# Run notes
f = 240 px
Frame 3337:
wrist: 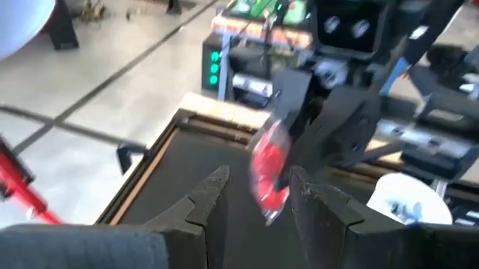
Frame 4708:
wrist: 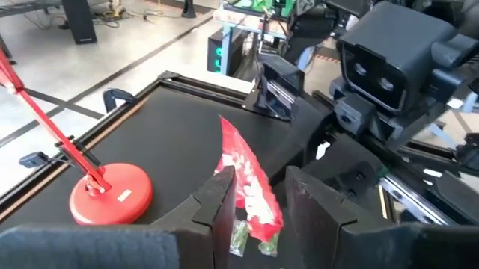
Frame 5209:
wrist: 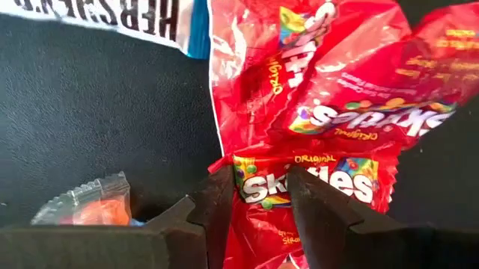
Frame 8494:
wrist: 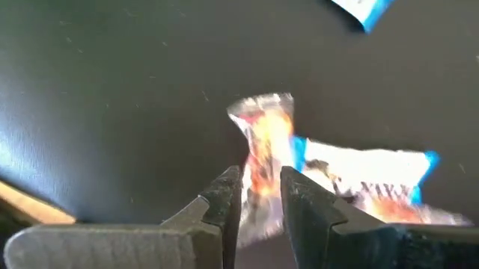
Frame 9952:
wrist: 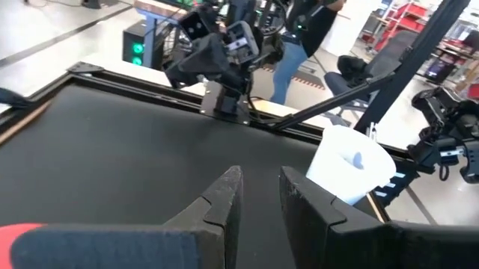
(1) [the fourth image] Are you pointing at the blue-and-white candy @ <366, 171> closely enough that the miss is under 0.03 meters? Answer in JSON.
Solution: {"answer": false}
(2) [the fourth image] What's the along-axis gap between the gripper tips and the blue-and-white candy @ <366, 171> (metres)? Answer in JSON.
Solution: {"answer_m": 0.029}
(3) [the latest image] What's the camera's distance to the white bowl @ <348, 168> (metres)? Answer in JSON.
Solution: {"answer_m": 0.431}
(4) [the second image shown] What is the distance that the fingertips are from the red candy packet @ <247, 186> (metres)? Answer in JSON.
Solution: {"answer_m": 0.025}
